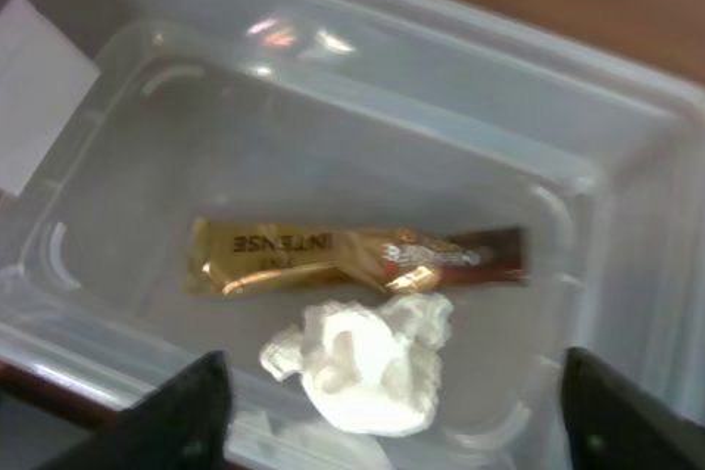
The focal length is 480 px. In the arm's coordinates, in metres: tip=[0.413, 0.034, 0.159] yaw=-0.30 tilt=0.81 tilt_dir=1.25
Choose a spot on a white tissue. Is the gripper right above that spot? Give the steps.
White tissue: pixel (361, 354)
Going straight down, the gripper lands at: (389, 378)
Gap right in the image ≈ -0.012 m
Gap up in the image ≈ 0.010 m
Image right, in the arm's axes = (cos(yaw), sin(yaw)) = (cos(-0.30), sin(-0.30)) = (0.955, -0.296)
Image up, in the arm's axes = (-sin(yaw), cos(yaw)) = (0.296, 0.955)
Move = gap right × image right + gap up × image up = -0.012 × (0.955, -0.296) + 0.010 × (0.296, 0.955) = (-0.009, 0.013) m
New position = tip + move = (0.413, 0.034) + (-0.009, 0.013) = (0.404, 0.047) m
Length of the move = √((-0.009)² + 0.013²) = 0.016 m
Lined up (within 0.02 m)? 0.016 < 0.02, so yes
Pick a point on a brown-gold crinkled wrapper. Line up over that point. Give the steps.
Brown-gold crinkled wrapper: pixel (249, 258)
Going straight down, the gripper lands at: (389, 378)
Gap right in the image ≈ -0.073 m
Gap up in the image ≈ 0.058 m
Image right, in the arm's axes = (cos(yaw), sin(yaw)) = (cos(-0.30), sin(-0.30)) = (0.955, -0.296)
Image up, in the arm's axes = (-sin(yaw), cos(yaw)) = (0.296, 0.955)
Move = gap right × image right + gap up × image up = -0.073 × (0.955, -0.296) + 0.058 × (0.296, 0.955) = (-0.053, 0.077) m
New position = tip + move = (0.413, 0.034) + (-0.053, 0.077) = (0.360, 0.111) m
Length of the move = √((-0.053)² + 0.077²) = 0.093 m
Lined up already (within 0.02 m)? 0.093 ≥ 0.02, so no
